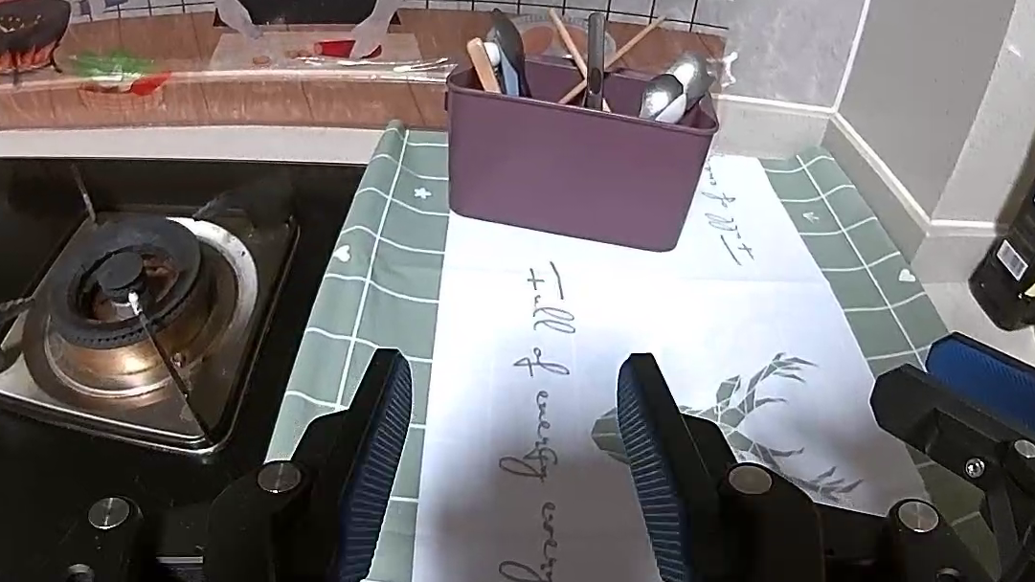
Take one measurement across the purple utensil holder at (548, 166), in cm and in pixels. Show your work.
Real size ≈ 18.0 cm
Opposite edges: (448, 126), (701, 172)
Size in the image = √((701 - 448)² + (172 - 126)²) = 257 px
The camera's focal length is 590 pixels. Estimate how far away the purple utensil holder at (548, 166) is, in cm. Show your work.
Depth = focal length · real size / size in the image = 590 · 18.0 / 257 = 41.3 cm
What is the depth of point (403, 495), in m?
0.264
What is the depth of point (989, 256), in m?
0.398
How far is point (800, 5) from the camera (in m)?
0.491
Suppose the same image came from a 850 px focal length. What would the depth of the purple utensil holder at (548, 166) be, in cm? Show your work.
Depth = focal length · real size / size in the image = 850 · 18.0 / 257 = 59.5 cm
